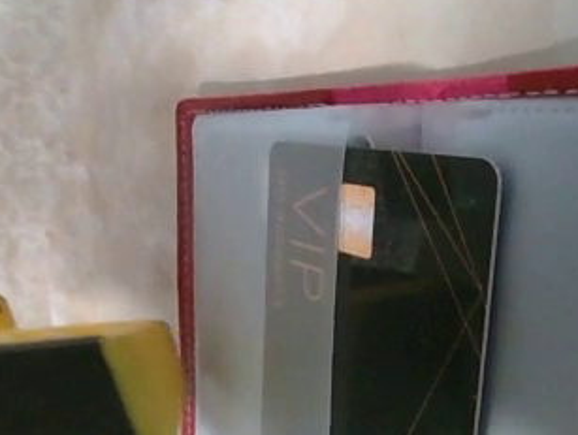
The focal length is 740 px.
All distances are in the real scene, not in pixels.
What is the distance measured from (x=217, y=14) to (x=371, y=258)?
83mm

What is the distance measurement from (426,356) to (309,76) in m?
0.062

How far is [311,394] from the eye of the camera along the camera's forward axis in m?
0.137

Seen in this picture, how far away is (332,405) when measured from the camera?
5.19 inches

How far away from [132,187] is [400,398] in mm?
136

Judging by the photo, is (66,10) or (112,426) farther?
(66,10)

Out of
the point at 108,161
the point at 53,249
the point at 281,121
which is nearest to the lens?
the point at 281,121

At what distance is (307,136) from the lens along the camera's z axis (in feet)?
0.451

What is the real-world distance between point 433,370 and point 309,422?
39mm

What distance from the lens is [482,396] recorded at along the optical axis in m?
0.101

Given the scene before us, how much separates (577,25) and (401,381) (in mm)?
57

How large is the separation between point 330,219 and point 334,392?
0.102 ft

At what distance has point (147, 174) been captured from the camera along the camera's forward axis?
0.217m

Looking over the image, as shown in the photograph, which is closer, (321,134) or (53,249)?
(321,134)

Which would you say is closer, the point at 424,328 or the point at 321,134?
the point at 424,328

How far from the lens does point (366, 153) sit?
122mm

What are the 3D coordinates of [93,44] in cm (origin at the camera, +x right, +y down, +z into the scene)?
(-6.6, -5.8, 25.4)

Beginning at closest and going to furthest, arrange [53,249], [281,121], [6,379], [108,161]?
[6,379] → [281,121] → [108,161] → [53,249]

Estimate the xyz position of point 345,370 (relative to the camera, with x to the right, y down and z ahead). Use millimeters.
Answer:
(10, 27, 127)

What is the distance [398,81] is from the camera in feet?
0.404

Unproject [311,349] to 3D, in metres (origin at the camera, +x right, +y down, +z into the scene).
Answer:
(0.004, 0.025, 0.137)

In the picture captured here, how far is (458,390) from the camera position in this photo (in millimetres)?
104

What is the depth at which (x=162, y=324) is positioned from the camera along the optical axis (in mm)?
160
